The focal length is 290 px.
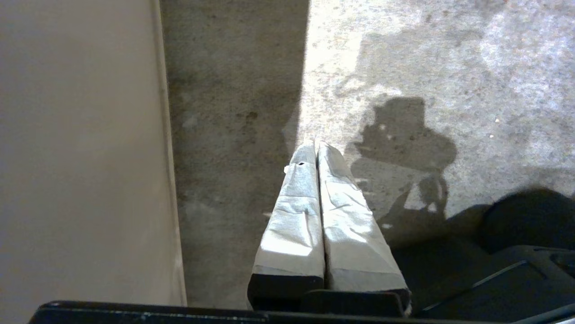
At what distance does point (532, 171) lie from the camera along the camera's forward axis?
1.434ft

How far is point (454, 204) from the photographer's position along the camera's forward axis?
0.47 m

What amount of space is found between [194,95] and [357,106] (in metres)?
0.24

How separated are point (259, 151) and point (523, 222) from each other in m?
0.39

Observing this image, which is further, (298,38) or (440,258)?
(440,258)

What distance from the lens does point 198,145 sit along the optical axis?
1.489 ft

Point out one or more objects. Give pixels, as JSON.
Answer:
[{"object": "pale wall", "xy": [80, 157]}]

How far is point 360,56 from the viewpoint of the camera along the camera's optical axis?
0.39m

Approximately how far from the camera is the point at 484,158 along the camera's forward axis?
43.5cm

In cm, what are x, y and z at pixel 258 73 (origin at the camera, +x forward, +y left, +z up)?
(40.6, 4.1, 13.1)

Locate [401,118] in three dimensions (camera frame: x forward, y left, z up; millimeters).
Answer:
(418, -164, 70)

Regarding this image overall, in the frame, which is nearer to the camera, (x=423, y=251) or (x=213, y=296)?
(x=423, y=251)

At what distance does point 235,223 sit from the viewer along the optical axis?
508mm

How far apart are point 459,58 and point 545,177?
0.770 feet

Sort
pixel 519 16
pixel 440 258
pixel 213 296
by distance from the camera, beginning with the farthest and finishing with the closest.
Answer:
pixel 213 296 → pixel 440 258 → pixel 519 16

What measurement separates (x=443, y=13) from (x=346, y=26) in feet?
0.40

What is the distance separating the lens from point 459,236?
487mm

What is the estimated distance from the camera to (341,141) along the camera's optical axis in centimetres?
43.8
